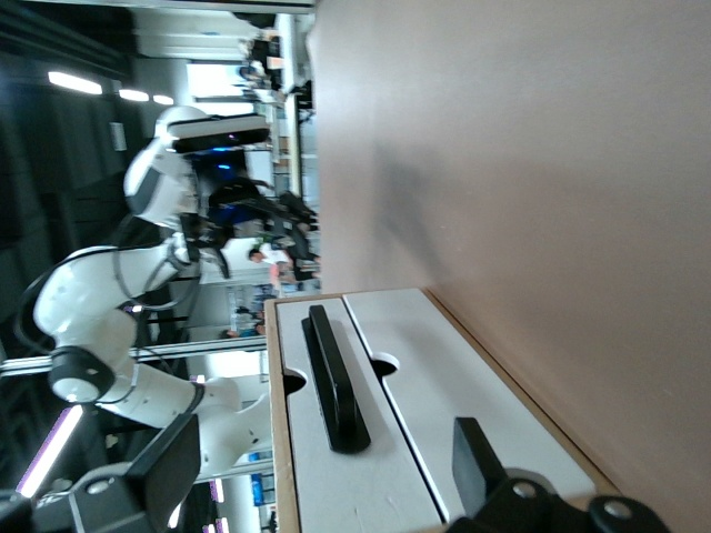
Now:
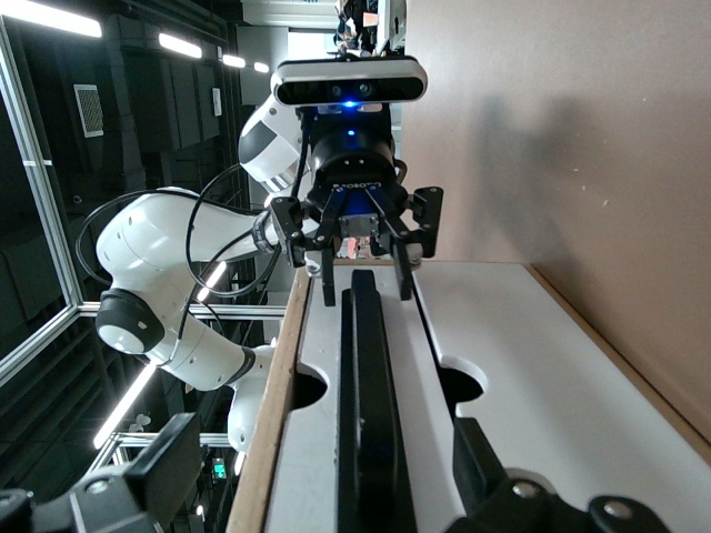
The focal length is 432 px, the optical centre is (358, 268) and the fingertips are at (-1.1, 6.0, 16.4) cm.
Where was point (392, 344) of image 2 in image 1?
[340, 350]
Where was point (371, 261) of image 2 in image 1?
[312, 295]
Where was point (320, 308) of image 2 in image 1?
[289, 333]
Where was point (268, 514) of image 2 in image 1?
[292, 442]
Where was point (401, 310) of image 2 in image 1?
[343, 328]
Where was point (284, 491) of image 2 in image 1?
[297, 431]
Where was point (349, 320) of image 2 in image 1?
[313, 337]
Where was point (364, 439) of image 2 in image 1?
[339, 392]
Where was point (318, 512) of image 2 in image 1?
[317, 437]
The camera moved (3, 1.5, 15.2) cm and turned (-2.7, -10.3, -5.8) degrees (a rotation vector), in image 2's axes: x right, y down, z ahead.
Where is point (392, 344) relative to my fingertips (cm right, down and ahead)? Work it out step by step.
In image 1: (340, 350)
Lens distortion: small
Without the rotation = (340, 350) rotated by (2.7, 10.3, 5.8) degrees = (411, 331)
Parallax in x = 411 - 392 = 19 px
Pixels from centre = 411 - 358 = 53 px
Depth = (focal length × move right - pixels from centre × move ahead) / parallax = (432 × 3 - 53 × 15.2) / 19 = (1296 - 805.6) / 19 = 490.4 / 19 = 25.8 cm
Right of the camera = (x - centre x) × depth / focal length = (392 - 358) × 25.8 / 432 = 2.0 cm
Down from the camera = (y - centre y) × depth / focal length = (344 - 268) × 25.8 / 432 = 4.5 cm
Offset = (right, down, depth) - fingertips = (2.0, 4.5, 25.8) - (-1.1, 6.0, 16.4) = (3.1, -1.5, 9.4) cm
Between the fingers? no
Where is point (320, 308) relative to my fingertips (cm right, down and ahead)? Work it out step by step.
In image 1: (289, 333)
Lens distortion: small
Without the rotation = (289, 333) rotated by (2.7, 10.3, 5.8) degrees = (362, 308)
Parallax in x = 362 - 320 = 42 px
Pixels from centre = 362 - 358 = 4 px
Depth = (focal length × move right - pixels from centre × move ahead) / parallax = (432 × 3 - 4 × 15.2) / 42 = (1296 - 60.8) / 42 = 1235.2 / 42 = 29.4 cm
Right of the camera = (x - centre x) × depth / focal length = (320 - 358) × 29.4 / 432 = -2.6 cm
Down from the camera = (y - centre y) × depth / focal length = (308 - 268) × 29.4 / 432 = 2.7 cm
Offset = (right, down, depth) - fingertips = (-2.6, 2.7, 29.4) - (-1.1, 6.0, 16.4) = (-1.5, -3.3, 13.0) cm
Between the fingers? no
